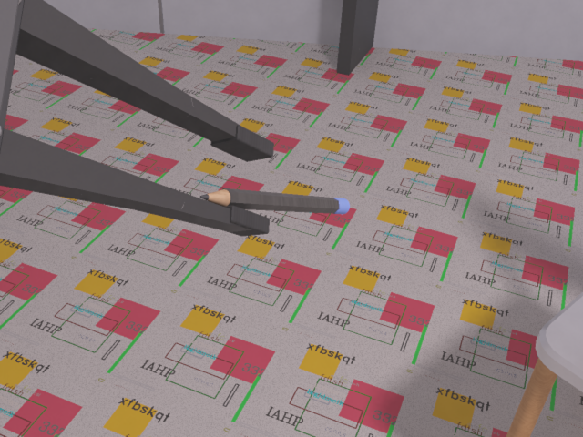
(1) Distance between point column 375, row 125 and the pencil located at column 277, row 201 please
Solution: 1.96 metres
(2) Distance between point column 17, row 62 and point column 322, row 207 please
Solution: 2.47 metres
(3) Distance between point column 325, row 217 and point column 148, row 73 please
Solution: 1.55 metres
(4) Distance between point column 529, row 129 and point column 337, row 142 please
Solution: 0.67 metres
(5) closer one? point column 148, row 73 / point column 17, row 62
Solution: point column 148, row 73
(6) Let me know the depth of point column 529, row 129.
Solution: 2.17 metres
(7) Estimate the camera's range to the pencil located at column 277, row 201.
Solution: 0.24 metres
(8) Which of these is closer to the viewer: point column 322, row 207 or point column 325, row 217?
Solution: point column 322, row 207
